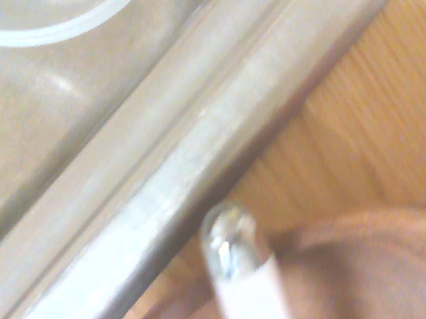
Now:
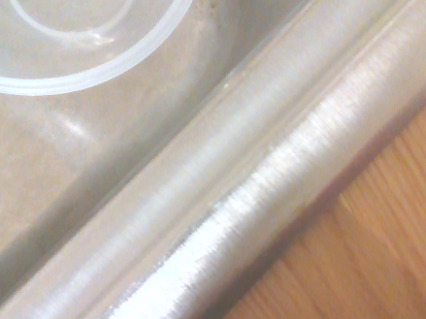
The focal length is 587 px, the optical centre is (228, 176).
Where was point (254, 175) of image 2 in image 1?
[230, 86]
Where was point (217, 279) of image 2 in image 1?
[205, 176]
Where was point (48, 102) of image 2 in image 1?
[37, 57]
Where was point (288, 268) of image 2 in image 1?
[266, 166]
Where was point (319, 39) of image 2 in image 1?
out of view
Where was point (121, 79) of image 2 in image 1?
[105, 30]
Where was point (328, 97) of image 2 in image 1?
[289, 13]
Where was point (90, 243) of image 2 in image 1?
[94, 154]
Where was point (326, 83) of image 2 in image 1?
[286, 1]
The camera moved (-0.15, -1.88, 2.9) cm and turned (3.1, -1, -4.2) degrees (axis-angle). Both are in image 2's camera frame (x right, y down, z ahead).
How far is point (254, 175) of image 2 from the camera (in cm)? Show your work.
In image 1: (230, 86)
Lens distortion: small
Without the rotation = (230, 86) rotated by (-3.1, 1, 4.2) degrees = (246, 119)
Shift in y = 119 - 175 = -56 px
Pixels from centre = 119 - 176 = -57 px
Depth = (focal length · move down - pixels from centre · move ahead) / shift = (587 · (-1.88) - (-57) · 2.9) / (-56) = (-1103.56 - (-165.3)) / (-56) = -938.26 / (-56) = 16.8 cm
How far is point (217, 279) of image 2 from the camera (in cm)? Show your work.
In image 1: (205, 176)
Lens distortion: small
Without the rotation = (205, 176) rotated by (-3.1, 1, 4.2) degrees = (214, 206)
Shift in y = 206 - 279 = -73 px
Pixels from centre = 206 - 176 = 30 px
Depth = (focal length · move down - pixels from centre · move ahead) / shift = (587 · (-1.88) - 30 · 2.9) / (-73) = (-1103.56 - 87) / (-73) = -1190.56 / (-73) = 16.3 cm
